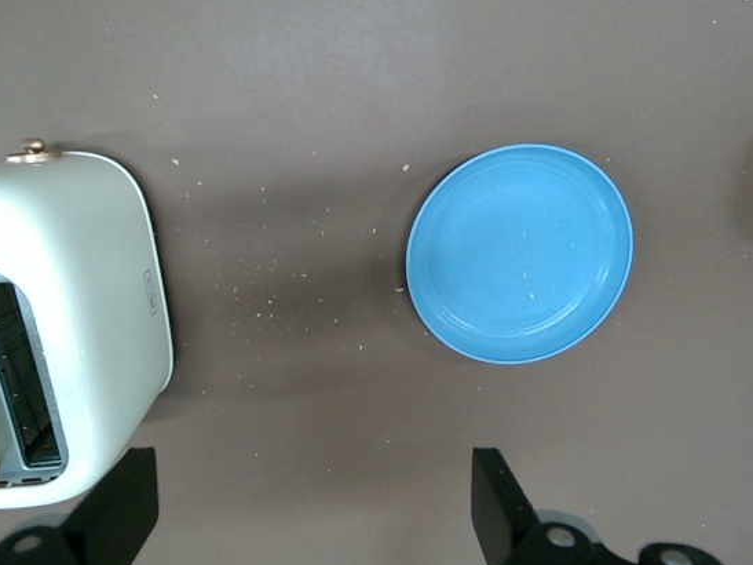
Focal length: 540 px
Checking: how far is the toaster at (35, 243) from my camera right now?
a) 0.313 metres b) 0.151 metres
a)
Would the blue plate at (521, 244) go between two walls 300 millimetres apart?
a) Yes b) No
a)
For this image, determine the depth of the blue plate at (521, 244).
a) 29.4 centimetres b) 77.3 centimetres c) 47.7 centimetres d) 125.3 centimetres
c)
